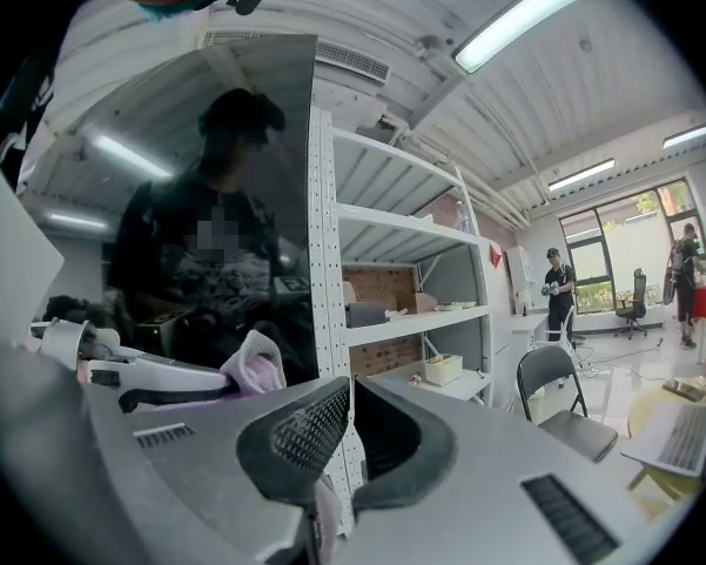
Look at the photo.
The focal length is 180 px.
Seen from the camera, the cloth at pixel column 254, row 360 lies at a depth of 138 millimetres.
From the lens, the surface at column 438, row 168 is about 1012 millimetres away.
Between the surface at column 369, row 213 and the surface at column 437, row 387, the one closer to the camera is the surface at column 369, row 213.
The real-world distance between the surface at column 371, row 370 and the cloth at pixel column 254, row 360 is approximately 1423 millimetres.
